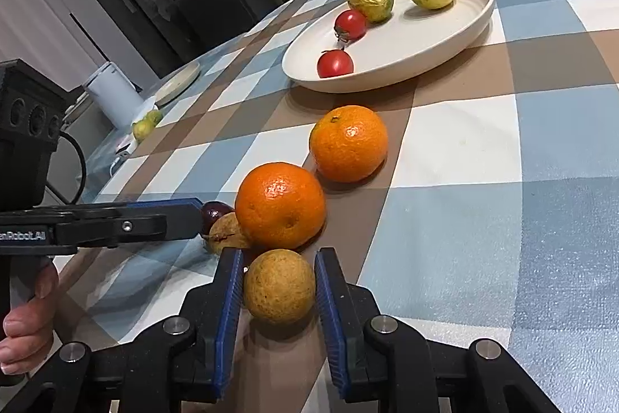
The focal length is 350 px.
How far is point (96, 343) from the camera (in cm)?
20.1
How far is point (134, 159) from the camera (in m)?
0.449
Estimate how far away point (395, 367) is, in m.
0.064
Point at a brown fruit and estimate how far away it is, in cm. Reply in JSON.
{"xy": [279, 286], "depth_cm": 12.2}
